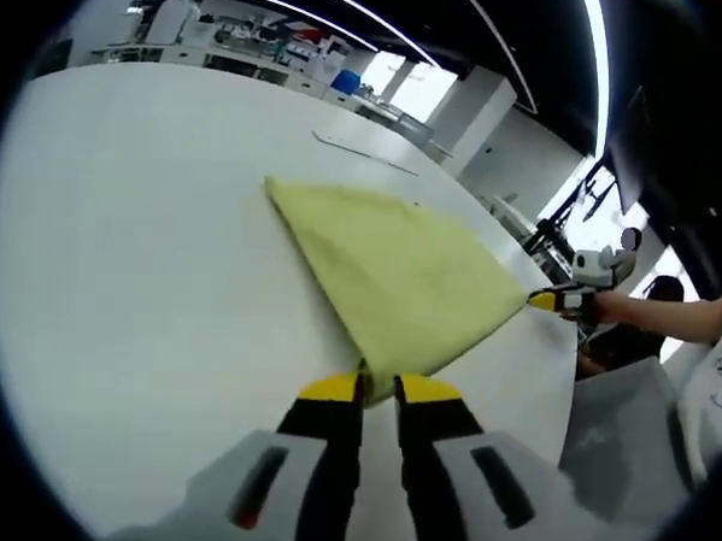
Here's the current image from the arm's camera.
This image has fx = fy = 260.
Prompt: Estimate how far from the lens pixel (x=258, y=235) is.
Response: Looks like 6.9 in.

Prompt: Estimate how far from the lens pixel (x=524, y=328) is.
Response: Looks like 11.9 in.

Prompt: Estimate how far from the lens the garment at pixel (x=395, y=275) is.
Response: Looks like 8.5 in.

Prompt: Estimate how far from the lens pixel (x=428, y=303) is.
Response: Looks like 8.3 in.

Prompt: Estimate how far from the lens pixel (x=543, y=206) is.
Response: Looks like 147.2 in.

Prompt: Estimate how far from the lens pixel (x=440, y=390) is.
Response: Looks like 3.7 in.

